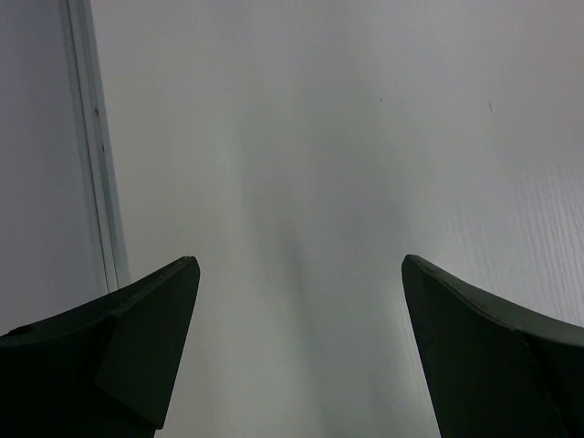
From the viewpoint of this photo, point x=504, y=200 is 274 millimeters away.
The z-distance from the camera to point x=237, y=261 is 325 millimeters.
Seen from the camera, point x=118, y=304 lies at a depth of 92 millimeters.
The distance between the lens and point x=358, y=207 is 300 millimeters.
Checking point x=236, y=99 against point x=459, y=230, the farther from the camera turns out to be point x=236, y=99.
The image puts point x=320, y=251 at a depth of 307 millimeters.
